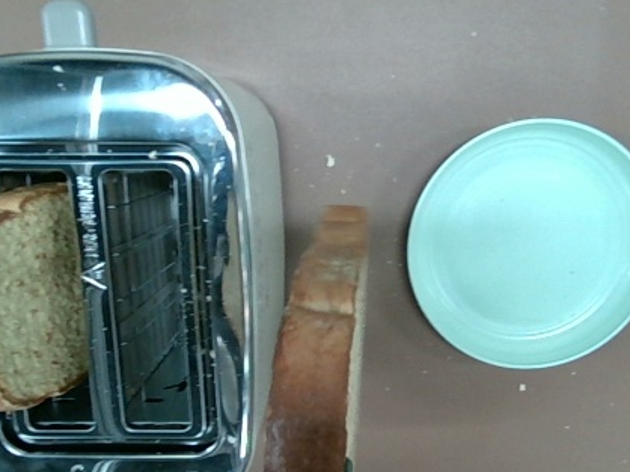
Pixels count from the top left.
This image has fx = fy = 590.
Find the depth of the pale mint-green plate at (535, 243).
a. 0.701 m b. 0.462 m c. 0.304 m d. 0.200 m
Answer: b.
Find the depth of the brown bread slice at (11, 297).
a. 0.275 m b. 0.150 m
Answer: a.
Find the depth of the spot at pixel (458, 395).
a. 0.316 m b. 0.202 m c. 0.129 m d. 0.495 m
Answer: d.
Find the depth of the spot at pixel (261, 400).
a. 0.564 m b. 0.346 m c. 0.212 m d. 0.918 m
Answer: b.
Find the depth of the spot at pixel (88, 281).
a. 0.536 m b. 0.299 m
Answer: b.
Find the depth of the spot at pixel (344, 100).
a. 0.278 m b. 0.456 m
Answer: b.
